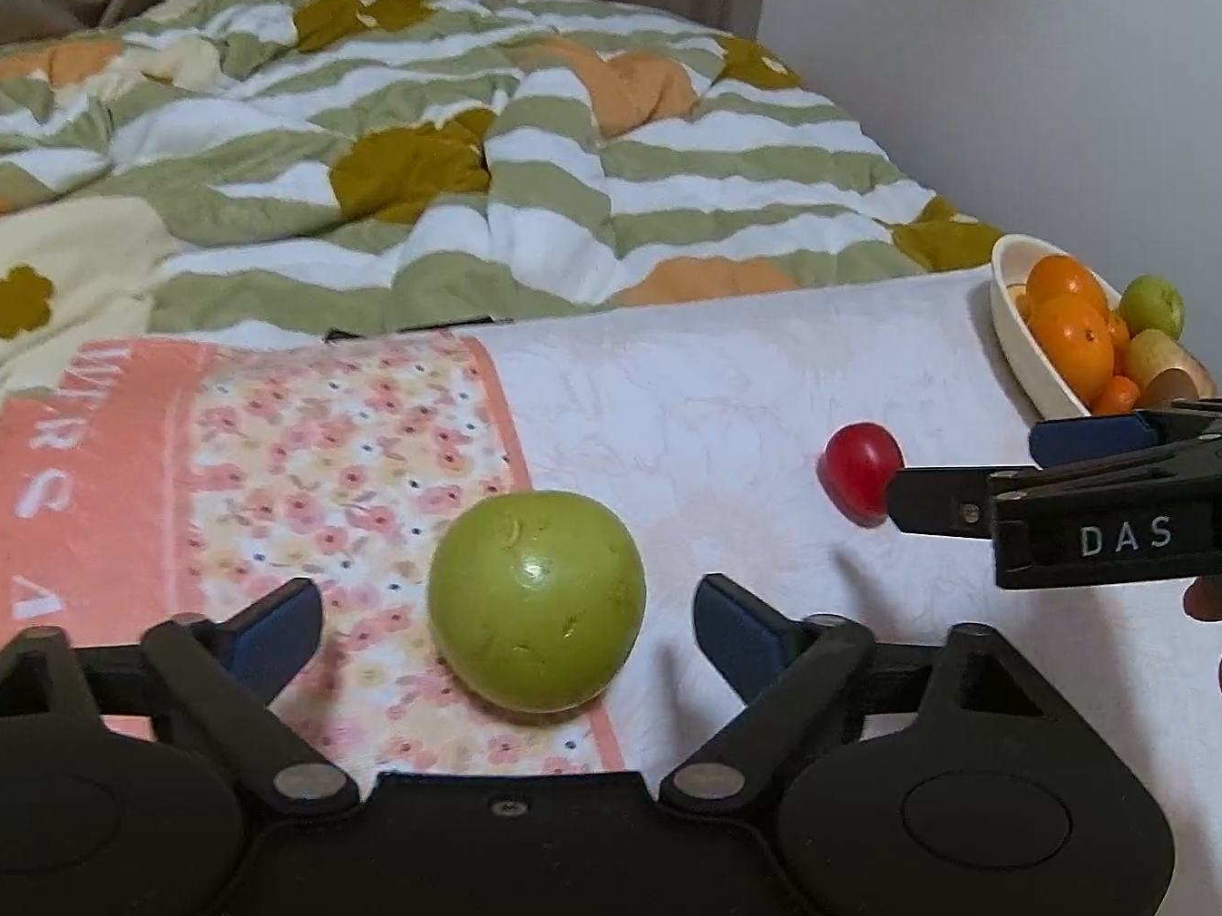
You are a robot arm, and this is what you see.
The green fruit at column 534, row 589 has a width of 5.2 cm.
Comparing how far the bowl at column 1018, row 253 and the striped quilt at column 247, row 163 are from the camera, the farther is the striped quilt.
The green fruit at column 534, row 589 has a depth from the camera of 14.9 cm.
